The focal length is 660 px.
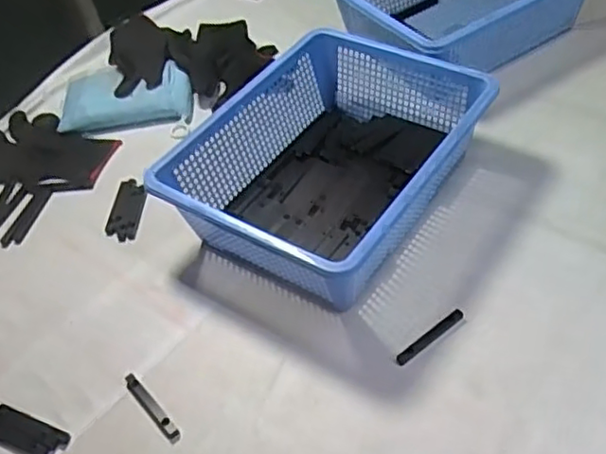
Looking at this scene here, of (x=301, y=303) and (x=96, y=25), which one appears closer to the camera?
(x=301, y=303)

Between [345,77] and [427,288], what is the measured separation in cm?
31.0

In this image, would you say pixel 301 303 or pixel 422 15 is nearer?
pixel 301 303

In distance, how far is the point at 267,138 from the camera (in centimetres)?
77.6

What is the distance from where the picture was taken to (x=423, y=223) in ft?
2.271

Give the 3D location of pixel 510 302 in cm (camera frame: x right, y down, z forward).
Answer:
(19.0, 6.9, 59.3)

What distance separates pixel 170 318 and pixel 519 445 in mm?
337

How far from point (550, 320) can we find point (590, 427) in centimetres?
9.8

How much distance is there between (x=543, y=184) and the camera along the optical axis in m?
0.688

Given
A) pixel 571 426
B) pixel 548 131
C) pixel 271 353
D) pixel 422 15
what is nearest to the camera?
pixel 571 426

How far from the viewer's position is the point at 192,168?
698 millimetres

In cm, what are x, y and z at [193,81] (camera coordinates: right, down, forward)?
(-14.9, -19.9, 91.1)

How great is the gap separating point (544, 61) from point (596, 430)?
0.516m

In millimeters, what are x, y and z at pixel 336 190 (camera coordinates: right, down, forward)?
(37, -40, 724)

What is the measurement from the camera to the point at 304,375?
583 mm

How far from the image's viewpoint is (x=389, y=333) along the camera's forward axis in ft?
1.973

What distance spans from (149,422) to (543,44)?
676mm

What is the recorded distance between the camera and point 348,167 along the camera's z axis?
0.749 m

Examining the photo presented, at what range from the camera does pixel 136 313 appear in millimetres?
649

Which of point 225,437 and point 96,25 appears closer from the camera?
point 225,437

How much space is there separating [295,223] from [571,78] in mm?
414

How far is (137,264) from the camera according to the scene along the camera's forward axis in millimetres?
713

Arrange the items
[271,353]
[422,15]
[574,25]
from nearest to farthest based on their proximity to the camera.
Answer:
[271,353], [574,25], [422,15]
